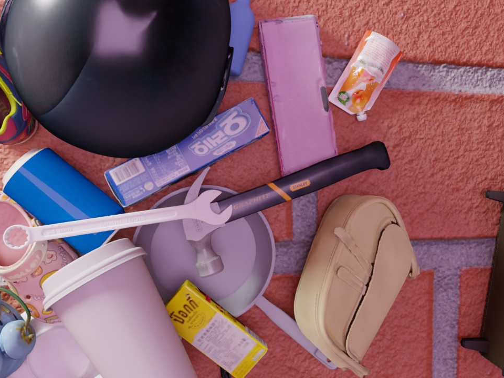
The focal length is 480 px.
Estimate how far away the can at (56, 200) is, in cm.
63.2
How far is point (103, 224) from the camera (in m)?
0.60
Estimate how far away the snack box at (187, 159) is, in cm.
67.2
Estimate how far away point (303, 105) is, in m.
0.69
